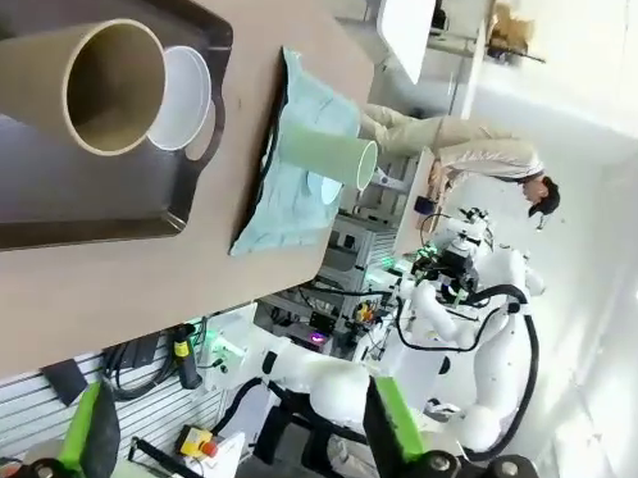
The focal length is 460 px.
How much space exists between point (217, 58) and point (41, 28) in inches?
10.18

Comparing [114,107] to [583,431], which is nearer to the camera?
[114,107]

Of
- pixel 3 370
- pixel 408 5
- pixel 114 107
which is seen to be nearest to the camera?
pixel 114 107

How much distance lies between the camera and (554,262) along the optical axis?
4378mm

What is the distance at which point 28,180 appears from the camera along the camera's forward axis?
37.8 cm

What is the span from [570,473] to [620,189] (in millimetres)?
2722

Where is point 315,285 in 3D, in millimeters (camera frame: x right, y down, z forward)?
(-17, 275, 2775)

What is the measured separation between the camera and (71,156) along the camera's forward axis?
0.419 meters

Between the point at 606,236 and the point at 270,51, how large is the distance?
448.7 centimetres

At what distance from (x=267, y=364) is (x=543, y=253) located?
13.530 feet

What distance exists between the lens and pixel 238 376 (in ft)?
3.661

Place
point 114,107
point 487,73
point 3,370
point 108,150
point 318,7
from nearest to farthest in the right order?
point 108,150
point 114,107
point 3,370
point 318,7
point 487,73

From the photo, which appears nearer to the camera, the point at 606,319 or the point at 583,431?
the point at 583,431

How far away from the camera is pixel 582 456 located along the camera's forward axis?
9.012ft

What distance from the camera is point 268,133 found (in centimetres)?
77.4

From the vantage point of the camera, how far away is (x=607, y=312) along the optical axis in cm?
341.0

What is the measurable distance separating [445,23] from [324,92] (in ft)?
12.116

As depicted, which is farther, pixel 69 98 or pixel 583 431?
pixel 583 431

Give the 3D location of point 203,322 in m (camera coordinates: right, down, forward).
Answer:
(-0.271, 0.195, 1.054)

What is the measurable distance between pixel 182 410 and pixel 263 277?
0.455m

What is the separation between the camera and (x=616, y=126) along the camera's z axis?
368.5 cm

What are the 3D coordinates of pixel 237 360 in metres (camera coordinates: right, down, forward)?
(-0.197, 0.298, 1.100)

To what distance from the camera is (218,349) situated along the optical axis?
3.608 ft
